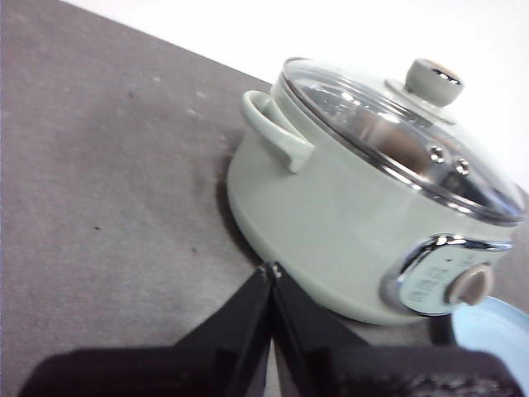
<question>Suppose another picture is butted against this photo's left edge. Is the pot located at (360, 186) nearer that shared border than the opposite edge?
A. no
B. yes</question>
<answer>A</answer>
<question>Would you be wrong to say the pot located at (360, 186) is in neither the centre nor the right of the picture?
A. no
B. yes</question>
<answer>B</answer>
